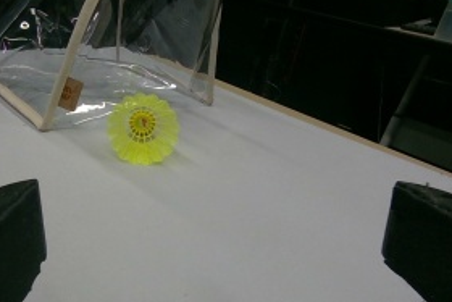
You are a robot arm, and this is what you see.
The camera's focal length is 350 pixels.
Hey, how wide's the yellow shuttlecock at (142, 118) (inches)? 2.5 in
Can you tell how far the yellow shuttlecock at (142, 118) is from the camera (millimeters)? 322 mm
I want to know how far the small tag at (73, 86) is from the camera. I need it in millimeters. 350 mm
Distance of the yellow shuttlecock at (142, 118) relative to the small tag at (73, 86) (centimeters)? 8.6 cm
